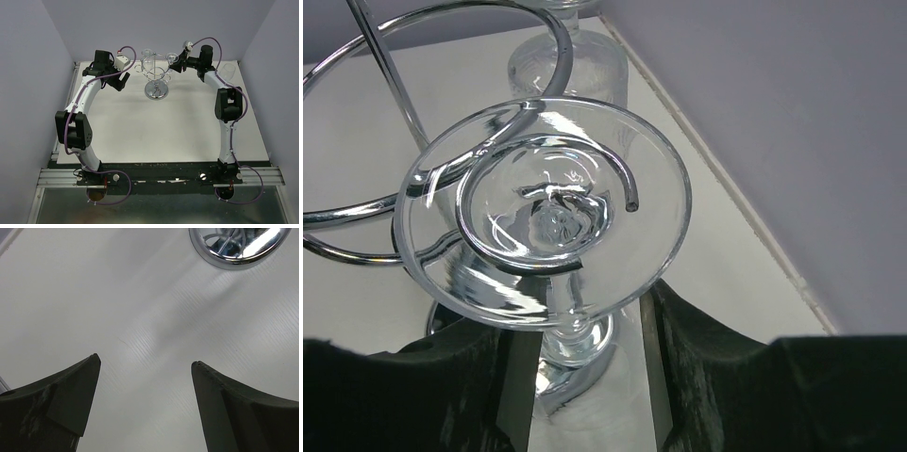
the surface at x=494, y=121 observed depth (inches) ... 3.9
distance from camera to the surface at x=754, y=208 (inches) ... 15.5
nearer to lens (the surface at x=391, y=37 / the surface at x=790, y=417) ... surface at x=790, y=417
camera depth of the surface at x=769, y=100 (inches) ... 13.1
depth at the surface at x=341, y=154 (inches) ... 17.4
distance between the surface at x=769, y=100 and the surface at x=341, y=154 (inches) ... 18.9
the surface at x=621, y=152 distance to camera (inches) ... 3.8
